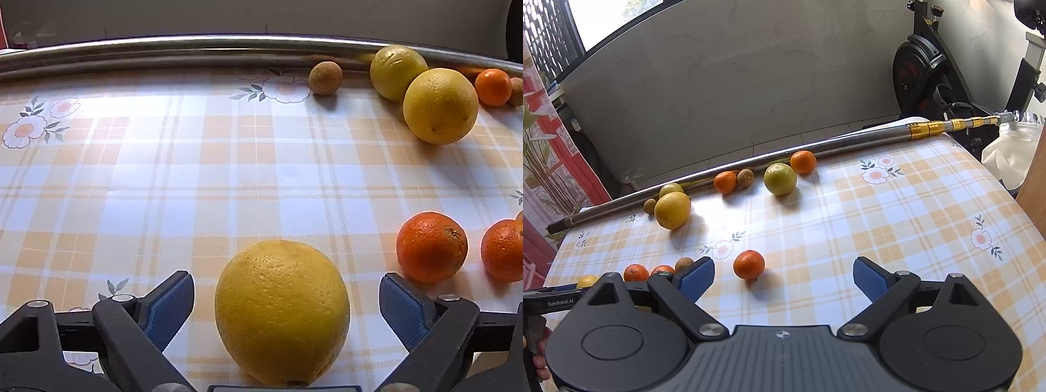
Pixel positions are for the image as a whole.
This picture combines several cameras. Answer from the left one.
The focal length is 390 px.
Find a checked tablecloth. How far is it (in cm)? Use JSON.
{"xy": [136, 173], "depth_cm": 23.6}
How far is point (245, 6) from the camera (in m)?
1.241
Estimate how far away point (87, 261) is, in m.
0.192
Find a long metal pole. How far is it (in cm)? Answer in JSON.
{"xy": [188, 51], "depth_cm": 30.5}
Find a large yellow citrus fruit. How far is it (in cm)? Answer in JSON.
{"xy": [283, 310], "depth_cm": 12.3}
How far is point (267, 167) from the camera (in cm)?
24.9
